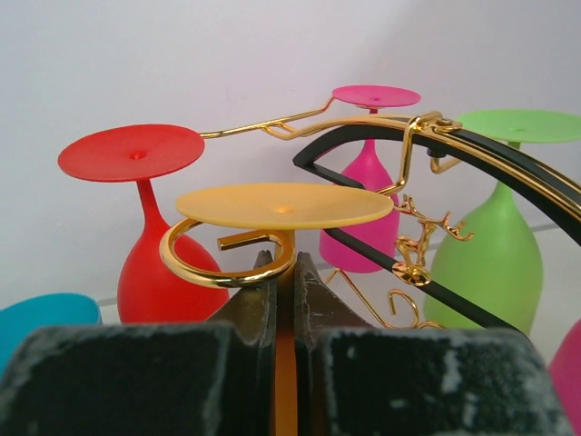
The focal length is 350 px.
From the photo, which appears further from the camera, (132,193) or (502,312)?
(132,193)

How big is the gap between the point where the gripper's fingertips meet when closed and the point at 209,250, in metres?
0.39

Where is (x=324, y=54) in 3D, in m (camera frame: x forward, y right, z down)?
(0.438, 0.039, -0.204)

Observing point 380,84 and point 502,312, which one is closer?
point 502,312

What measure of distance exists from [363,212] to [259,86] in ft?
1.18

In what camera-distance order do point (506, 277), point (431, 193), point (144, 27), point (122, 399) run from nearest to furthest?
point (122, 399)
point (506, 277)
point (144, 27)
point (431, 193)

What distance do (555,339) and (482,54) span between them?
38.2cm

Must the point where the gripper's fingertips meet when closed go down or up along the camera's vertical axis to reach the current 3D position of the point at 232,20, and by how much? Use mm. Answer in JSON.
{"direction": "up", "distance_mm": 243}

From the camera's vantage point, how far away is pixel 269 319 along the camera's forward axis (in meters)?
0.08

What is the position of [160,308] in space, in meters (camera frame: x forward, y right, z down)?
(0.244, -0.092, 0.062)

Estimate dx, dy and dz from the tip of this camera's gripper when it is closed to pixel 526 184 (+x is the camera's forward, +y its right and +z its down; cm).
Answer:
(0.0, 10.2, -3.3)

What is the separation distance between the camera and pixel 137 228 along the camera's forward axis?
0.48 metres

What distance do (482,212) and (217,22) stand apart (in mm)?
339

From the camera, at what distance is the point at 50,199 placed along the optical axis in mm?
438

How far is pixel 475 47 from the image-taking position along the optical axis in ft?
1.58

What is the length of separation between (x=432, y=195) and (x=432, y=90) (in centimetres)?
17.0

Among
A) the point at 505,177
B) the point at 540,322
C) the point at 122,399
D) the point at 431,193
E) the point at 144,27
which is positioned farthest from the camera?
the point at 431,193

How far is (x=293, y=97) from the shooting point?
0.45 metres

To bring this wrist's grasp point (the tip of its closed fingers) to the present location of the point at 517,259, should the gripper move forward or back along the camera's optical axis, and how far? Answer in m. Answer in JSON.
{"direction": "forward", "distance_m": 0.101}

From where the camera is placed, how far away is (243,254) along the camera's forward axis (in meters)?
0.55

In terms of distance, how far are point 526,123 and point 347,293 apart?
1.088ft

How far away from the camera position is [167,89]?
1.356 feet

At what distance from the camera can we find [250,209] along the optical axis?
12.6cm

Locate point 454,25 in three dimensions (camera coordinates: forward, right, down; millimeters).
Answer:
(460, 212, -254)

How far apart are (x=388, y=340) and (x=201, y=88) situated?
43.9cm

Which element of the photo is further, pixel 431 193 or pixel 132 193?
pixel 431 193

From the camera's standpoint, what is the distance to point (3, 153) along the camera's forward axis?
1.320 feet
